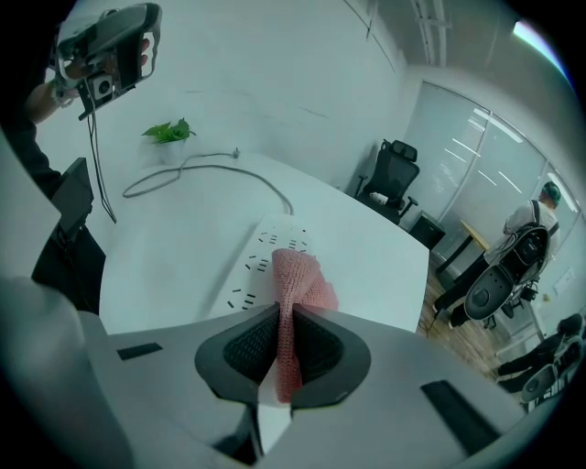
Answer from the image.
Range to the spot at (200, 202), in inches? The camera is 10.4 in from the spot at (200, 202).
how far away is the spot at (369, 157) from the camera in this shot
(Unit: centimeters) 169.4 cm or so.
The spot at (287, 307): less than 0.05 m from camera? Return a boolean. false
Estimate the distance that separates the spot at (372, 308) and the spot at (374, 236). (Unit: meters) Best guess: 0.174 m.
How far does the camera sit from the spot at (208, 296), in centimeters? That's 13.6 cm.
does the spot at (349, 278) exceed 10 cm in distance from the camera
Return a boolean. true
